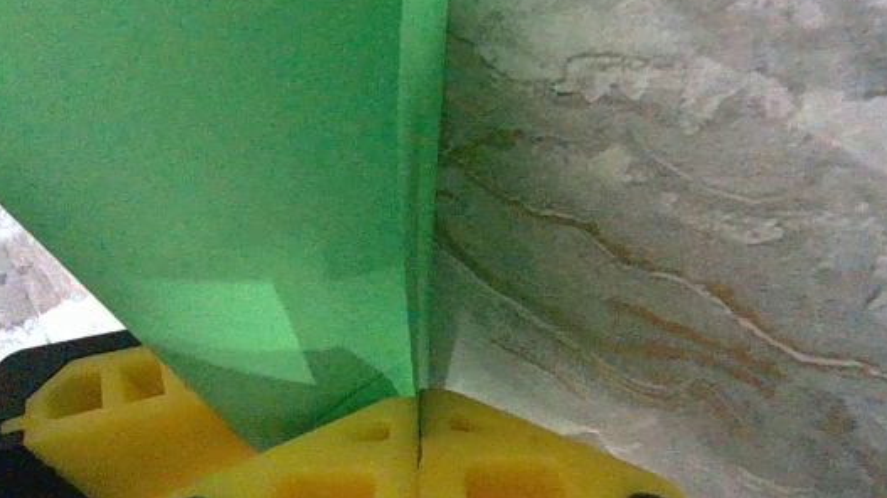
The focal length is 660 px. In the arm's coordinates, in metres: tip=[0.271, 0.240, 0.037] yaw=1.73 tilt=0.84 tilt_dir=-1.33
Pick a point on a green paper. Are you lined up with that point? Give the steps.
Green paper: pixel (169, 34)
Where the gripper would land, going straight down: (525, 346)
Offset right in the picture ≈ -0.030 m
Offset up in the picture ≈ 0.054 m
Picture right, in the arm's axes = (cos(yaw), sin(yaw)) = (cos(1.73), sin(1.73)) = (-0.159, 0.987)
Picture up, in the arm's axes = (-sin(yaw), cos(yaw)) = (-0.987, -0.159)
Move = offset right × picture right + offset up × picture up = -0.030 × (-0.159, 0.987) + 0.054 × (-0.987, -0.159) = (-0.049, -0.038) m
Target = tip + move = (0.271, 0.240) + (-0.049, -0.038) = (0.222, 0.202) m
Length of the move = √((-0.049)² + (-0.038)²) = 0.062 m
Lined up (within 0.02 m)? 0.062 ≥ 0.02, so no
